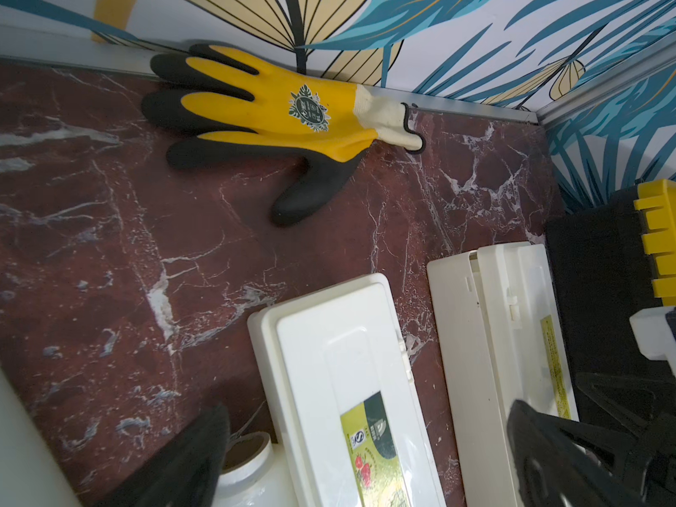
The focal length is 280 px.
forward reach from the jaw tips to the label near column 366, row 426 ... 4.4 cm
the yellow-black glove near column 262, row 110 left-right relation to gripper ... left
jaw alignment to the label near column 366, row 426 ... left by 0.0 cm, down by 7.4 cm
depth to the yellow-black glove near column 262, row 110 ... 23.5 cm
